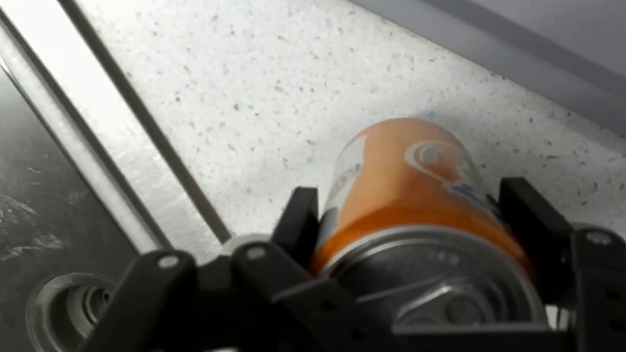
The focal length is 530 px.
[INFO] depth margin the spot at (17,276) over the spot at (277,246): 32.6cm.
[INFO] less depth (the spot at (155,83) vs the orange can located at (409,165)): The orange can located at (409,165).
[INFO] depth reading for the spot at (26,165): 40.7cm.
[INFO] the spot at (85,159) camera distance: 25.8cm.
